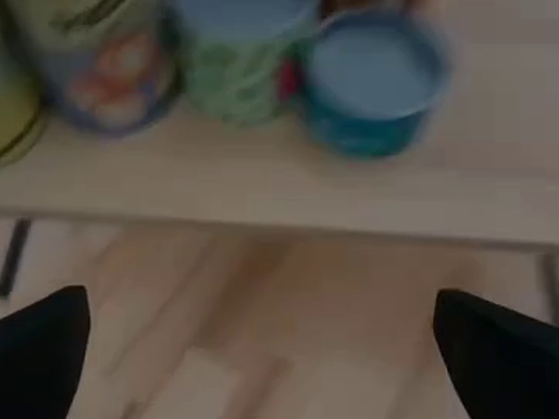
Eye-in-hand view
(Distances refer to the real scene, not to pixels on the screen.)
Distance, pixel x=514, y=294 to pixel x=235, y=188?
Around 9.9 inches.
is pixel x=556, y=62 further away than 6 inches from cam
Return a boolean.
True
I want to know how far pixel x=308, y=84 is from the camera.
Around 9.2 inches.
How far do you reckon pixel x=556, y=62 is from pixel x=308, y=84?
Around 5.8 inches.
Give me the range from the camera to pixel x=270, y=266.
Around 14.8 inches.
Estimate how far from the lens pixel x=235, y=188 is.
Around 9.3 inches.
